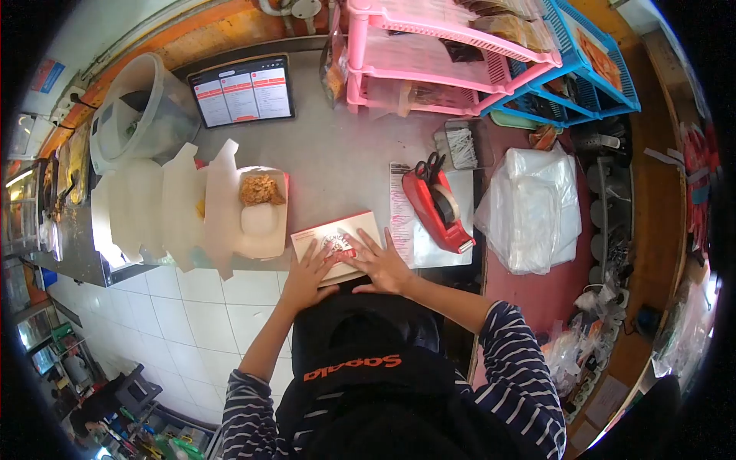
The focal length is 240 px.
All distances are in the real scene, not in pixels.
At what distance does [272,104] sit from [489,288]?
707mm

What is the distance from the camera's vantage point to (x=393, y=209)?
0.540m

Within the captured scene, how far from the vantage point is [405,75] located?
0.322 metres

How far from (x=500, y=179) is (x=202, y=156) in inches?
29.66

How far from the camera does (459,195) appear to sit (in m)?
0.570

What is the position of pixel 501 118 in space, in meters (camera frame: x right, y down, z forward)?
(0.346, -0.276, 0.478)

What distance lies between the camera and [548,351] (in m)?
0.494

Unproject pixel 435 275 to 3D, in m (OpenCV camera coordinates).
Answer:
(0.364, 0.246, 1.163)

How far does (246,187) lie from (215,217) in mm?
95

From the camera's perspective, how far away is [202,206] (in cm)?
40.3

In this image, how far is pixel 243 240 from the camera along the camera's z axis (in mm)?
487

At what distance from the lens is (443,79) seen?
328 millimetres

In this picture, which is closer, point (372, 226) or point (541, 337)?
point (372, 226)

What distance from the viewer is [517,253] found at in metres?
0.521

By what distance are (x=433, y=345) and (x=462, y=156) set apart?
43.3 cm

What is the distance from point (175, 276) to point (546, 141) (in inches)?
81.26

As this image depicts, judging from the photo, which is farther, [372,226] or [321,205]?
[321,205]

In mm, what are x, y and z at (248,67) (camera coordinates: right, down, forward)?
(-240, -331, 363)

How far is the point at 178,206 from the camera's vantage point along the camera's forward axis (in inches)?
14.12

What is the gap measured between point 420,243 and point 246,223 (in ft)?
1.442
